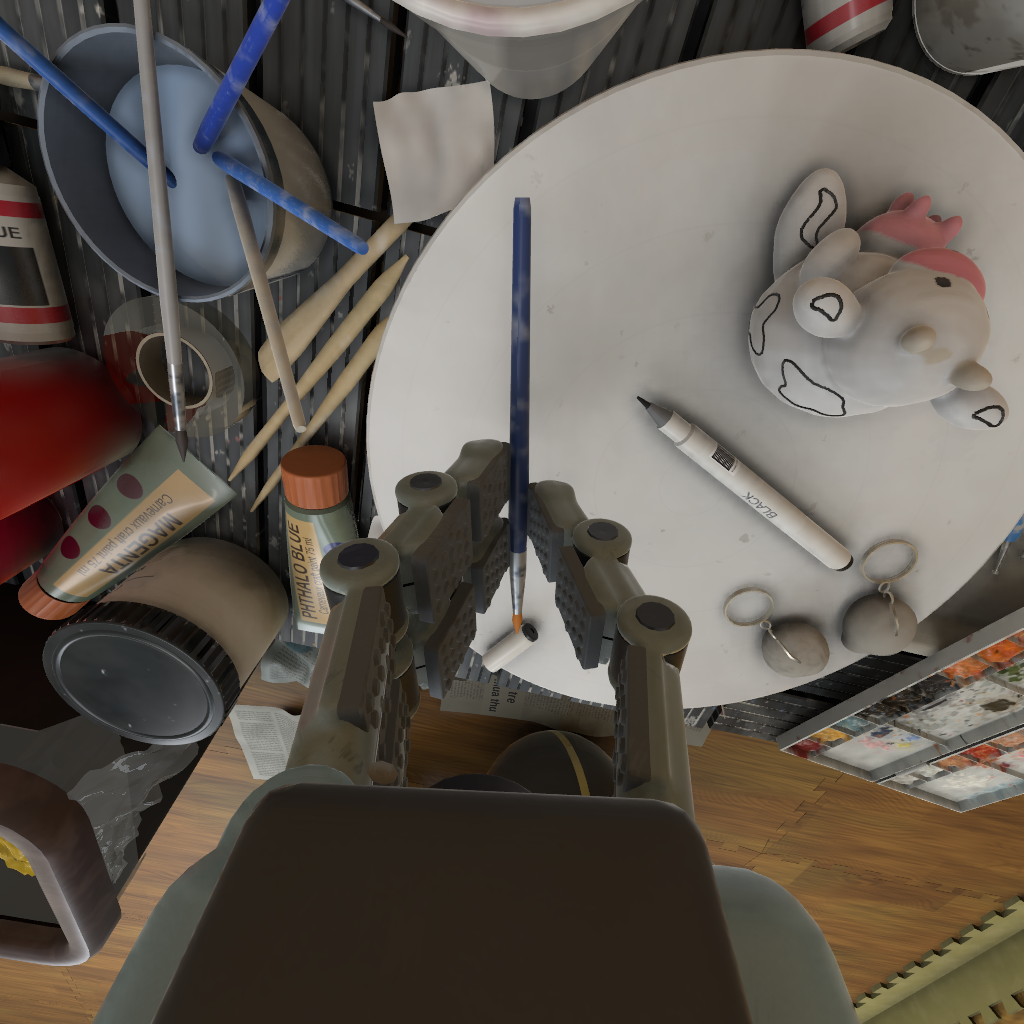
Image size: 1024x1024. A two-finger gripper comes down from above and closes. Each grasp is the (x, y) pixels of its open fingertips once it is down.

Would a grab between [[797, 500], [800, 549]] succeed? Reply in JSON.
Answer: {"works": false, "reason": "too_narrow"}

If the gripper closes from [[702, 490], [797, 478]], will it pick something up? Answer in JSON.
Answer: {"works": false, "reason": "slips"}

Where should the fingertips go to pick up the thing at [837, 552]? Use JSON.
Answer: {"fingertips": [[717, 510], [778, 454]]}

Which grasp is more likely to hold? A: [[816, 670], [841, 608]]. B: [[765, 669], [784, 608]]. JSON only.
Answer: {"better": "B", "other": "slips"}

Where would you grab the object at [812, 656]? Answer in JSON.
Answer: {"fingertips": [[770, 687], [809, 585]]}

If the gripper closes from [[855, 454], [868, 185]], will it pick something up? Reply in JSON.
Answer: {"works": true}

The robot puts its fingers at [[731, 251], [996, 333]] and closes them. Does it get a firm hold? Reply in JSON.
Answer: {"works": true}

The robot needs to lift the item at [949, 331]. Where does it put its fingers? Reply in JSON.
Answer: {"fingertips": [[776, 433], [984, 175]]}

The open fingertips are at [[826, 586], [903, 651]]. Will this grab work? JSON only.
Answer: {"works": true}

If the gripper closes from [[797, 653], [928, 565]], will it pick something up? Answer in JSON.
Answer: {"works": false, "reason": "blocked"}

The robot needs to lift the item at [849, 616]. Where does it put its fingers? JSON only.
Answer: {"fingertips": [[877, 667], [889, 546]]}

